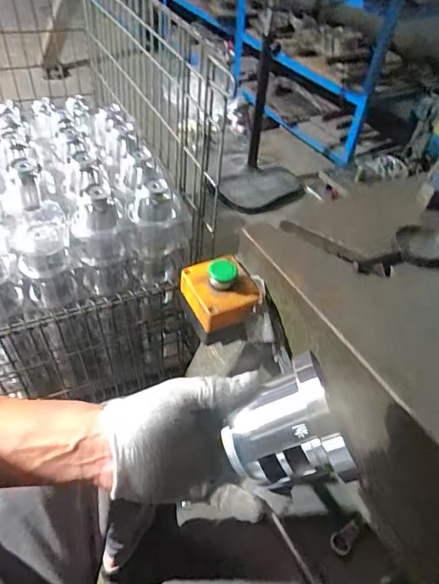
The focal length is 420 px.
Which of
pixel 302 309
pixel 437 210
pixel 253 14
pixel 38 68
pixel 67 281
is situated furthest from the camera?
pixel 38 68

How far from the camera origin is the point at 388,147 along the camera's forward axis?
1875mm

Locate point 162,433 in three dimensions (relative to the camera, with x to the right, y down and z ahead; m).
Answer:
(-0.040, 0.099, 0.295)

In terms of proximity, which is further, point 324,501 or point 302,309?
point 324,501

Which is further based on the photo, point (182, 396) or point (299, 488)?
point (299, 488)

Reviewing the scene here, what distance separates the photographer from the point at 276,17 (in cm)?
192.4

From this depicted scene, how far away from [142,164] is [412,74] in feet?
4.663

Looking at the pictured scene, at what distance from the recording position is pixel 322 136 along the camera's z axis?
6.447 ft

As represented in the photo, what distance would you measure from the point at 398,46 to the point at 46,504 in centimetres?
185.6

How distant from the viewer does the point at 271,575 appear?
90.7cm

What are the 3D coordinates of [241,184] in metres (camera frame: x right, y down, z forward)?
(0.098, -0.481, 1.888)

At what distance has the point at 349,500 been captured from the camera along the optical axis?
982 millimetres

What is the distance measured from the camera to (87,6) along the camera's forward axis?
122.0 cm

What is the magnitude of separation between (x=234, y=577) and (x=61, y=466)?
799mm

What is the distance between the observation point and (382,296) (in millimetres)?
463

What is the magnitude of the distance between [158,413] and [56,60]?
270.4 cm

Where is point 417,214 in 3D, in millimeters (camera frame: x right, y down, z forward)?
(255, -100, 545)

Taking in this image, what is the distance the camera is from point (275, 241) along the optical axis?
50.9 centimetres

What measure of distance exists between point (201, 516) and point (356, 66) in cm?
168.0

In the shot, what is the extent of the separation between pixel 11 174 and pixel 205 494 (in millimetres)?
675

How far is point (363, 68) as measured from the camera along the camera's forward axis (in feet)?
5.298

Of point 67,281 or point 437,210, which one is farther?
point 67,281

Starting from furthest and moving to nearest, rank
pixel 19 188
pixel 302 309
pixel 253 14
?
pixel 253 14, pixel 19 188, pixel 302 309
